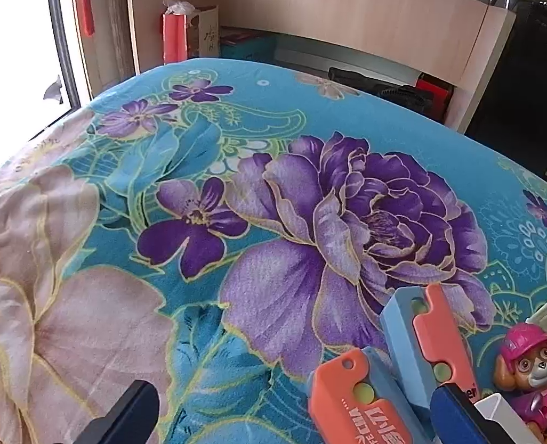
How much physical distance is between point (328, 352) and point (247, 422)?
0.053 m

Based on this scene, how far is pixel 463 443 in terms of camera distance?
68 millimetres

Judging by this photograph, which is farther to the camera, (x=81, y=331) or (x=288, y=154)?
(x=288, y=154)

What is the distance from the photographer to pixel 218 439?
0.116 metres

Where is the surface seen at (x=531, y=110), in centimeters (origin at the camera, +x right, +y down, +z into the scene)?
(88.0, -45.3, 84.3)

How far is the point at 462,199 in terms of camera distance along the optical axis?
239mm

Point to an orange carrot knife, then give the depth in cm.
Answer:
[367, 434], 10.5 cm

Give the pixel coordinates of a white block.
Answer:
[508,418]

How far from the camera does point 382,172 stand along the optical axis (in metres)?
0.251

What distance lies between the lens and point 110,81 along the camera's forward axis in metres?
1.216

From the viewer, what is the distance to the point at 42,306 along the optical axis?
0.493ft

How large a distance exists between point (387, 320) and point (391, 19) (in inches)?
51.54

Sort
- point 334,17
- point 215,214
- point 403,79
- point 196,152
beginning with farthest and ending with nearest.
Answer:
point 403,79 > point 334,17 > point 196,152 > point 215,214

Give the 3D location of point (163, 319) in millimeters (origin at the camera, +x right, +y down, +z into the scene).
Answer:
(-57, 48, 156)

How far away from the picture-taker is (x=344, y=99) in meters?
0.337

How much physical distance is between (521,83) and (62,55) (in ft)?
5.727

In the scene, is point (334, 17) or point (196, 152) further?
point (334, 17)

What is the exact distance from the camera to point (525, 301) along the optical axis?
0.580 feet

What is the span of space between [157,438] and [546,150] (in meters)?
1.363

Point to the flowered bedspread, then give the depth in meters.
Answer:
[233, 243], 0.191 meters
